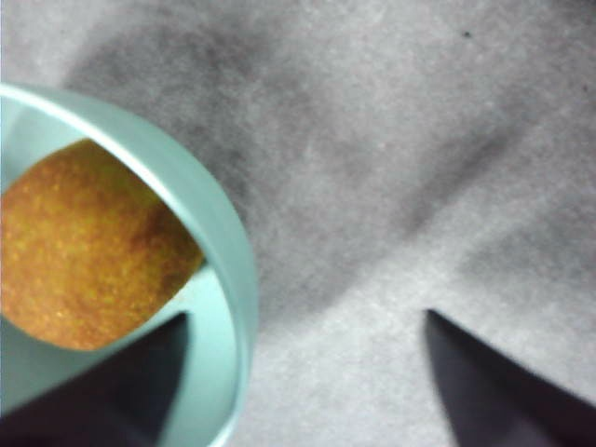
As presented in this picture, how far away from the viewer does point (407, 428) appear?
0.557 feet

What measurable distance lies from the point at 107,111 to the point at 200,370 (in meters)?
0.09

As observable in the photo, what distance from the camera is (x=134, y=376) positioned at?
0.09m

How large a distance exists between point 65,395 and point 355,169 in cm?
9.5

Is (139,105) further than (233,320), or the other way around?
(139,105)

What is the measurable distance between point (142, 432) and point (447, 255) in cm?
10.1

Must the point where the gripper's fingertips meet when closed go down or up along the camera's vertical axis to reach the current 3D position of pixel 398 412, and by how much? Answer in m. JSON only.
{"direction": "down", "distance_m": 0.046}

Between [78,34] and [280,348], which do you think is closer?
[78,34]

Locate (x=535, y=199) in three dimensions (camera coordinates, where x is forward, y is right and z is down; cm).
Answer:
(12.6, 6.9, -0.7)

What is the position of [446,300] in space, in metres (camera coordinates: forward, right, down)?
(0.144, 0.048, 0.027)

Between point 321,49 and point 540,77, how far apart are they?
60mm

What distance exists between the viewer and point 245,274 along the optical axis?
4.22 inches

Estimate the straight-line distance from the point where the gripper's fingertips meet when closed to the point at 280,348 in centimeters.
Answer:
4.9

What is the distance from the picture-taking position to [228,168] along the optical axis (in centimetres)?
14.1

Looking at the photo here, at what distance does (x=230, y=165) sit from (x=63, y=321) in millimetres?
66

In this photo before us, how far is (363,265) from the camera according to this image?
0.15 metres

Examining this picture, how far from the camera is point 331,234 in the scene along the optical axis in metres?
0.14

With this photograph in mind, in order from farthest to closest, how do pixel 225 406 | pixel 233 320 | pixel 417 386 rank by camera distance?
1. pixel 417 386
2. pixel 225 406
3. pixel 233 320

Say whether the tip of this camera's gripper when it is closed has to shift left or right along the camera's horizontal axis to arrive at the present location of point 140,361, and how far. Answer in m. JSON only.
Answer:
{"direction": "left", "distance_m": 0.038}

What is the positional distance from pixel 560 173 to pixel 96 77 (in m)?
0.15

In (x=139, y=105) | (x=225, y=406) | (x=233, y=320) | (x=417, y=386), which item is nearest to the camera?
(x=233, y=320)

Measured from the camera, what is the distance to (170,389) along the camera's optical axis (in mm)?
110

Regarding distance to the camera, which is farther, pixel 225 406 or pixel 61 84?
pixel 61 84

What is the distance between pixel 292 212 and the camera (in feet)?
0.47

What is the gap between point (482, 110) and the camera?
120 mm

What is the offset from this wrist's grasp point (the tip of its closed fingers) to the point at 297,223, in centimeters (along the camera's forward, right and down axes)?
(2.1, -0.4, -2.9)

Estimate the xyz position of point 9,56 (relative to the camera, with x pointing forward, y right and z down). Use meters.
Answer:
(0.140, -0.099, -0.056)
